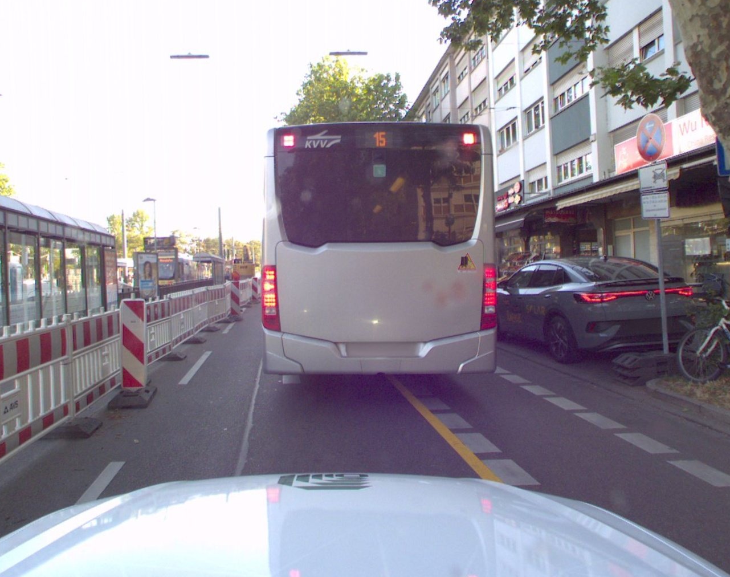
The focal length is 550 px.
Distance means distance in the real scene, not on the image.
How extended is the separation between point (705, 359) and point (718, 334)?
39 cm

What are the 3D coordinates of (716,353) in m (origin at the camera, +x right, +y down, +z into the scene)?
(3.98, 0.72, 6.78)

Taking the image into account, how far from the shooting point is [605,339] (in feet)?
26.7

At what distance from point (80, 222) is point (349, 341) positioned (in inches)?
427

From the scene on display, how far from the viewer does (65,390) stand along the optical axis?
4.97 metres

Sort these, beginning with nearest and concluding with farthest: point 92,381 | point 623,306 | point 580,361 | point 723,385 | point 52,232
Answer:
1. point 92,381
2. point 723,385
3. point 623,306
4. point 580,361
5. point 52,232

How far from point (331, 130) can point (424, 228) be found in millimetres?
1422

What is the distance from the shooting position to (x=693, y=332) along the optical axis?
6.88m

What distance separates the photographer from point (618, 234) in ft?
63.3

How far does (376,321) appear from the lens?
584 cm

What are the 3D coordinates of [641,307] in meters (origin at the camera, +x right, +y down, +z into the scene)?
(3.80, 0.23, 8.07)

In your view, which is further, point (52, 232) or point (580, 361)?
point (52, 232)

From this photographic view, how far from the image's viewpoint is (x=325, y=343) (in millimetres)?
5817

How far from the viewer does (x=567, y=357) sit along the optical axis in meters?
8.66

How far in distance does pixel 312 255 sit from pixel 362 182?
92 cm

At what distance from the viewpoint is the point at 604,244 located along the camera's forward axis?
19.5 metres

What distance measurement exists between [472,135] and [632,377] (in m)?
3.71

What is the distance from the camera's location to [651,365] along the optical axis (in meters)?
7.25

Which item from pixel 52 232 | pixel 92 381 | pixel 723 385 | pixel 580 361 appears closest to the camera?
pixel 92 381

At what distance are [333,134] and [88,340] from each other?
364cm

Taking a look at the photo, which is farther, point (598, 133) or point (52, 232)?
point (598, 133)

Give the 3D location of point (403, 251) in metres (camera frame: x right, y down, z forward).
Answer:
(0.38, -0.39, 5.86)

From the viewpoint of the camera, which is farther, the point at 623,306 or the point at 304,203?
the point at 623,306
